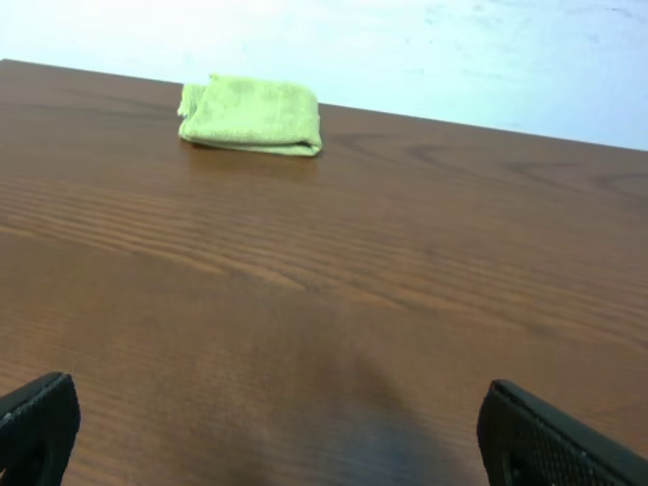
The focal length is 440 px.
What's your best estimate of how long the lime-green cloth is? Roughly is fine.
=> 16 cm
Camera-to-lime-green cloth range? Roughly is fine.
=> 47 cm
